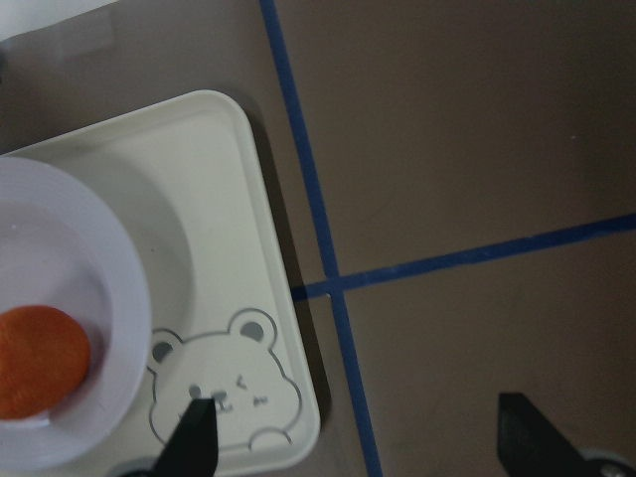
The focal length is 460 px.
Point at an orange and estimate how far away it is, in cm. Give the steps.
Pixel: (45, 348)
Edge pixels: (45, 306), (45, 409)
Size in the image = 409 - 306 = 103 px
True size ≈ 6.8 cm
Distance = focal length * true size / size in the image = 460 * 6.8 / 103 = 30.4 cm
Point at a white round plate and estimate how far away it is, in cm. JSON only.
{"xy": [70, 258], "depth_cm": 34.6}
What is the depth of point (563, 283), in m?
0.29
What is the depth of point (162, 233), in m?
0.33
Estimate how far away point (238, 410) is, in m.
0.33
